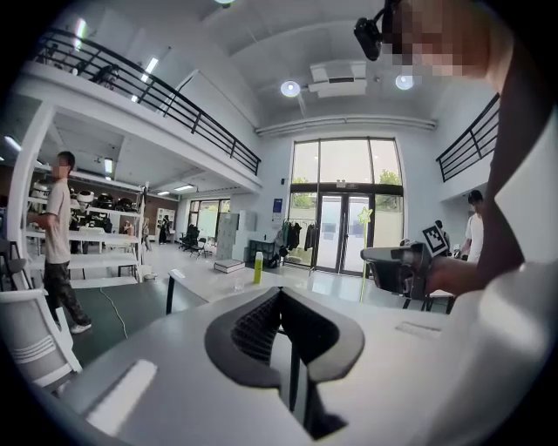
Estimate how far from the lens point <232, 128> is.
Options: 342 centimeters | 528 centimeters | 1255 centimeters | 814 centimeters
342 centimeters
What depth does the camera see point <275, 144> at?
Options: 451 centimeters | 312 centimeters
451 centimeters
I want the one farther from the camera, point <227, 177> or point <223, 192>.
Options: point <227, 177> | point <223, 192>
point <223, 192>
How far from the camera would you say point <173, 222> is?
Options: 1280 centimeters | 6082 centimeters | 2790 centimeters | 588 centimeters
588 centimeters
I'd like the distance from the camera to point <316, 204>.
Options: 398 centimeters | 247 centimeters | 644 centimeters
398 centimeters
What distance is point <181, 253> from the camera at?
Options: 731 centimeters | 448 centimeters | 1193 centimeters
448 centimeters
